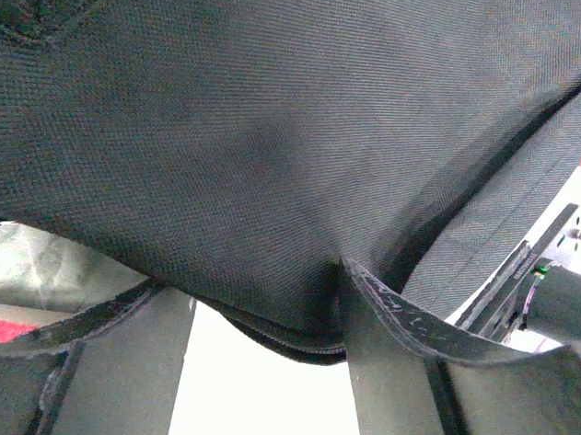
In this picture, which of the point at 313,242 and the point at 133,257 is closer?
the point at 133,257

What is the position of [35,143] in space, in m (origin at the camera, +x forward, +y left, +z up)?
(0.083, 0.054, 0.016)

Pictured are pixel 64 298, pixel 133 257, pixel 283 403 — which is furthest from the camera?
pixel 283 403

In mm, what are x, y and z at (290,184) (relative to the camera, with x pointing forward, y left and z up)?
(133, 0, 11)

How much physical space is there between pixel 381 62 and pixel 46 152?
0.118 metres

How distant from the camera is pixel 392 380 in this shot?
0.246 ft

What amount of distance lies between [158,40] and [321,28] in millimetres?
57

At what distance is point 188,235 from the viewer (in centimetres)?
10.8

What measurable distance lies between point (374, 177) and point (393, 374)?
3.81 inches

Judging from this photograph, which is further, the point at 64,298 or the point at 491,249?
the point at 491,249

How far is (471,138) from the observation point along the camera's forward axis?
0.186 meters

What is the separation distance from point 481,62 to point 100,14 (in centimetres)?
16.2

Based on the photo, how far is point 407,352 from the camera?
67mm

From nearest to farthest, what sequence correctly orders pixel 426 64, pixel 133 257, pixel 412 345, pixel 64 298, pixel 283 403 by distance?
pixel 412 345, pixel 133 257, pixel 64 298, pixel 426 64, pixel 283 403

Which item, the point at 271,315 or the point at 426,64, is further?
the point at 426,64

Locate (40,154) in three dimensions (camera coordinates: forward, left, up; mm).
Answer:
(84, 54, 14)

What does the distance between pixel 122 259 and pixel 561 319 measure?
1.152 feet

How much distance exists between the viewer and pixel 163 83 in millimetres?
101

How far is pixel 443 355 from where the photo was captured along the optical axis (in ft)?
0.193

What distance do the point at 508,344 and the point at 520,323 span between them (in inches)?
0.95

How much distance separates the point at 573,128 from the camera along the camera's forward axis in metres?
0.190

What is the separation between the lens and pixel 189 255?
0.356 feet

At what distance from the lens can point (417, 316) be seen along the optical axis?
0.090m
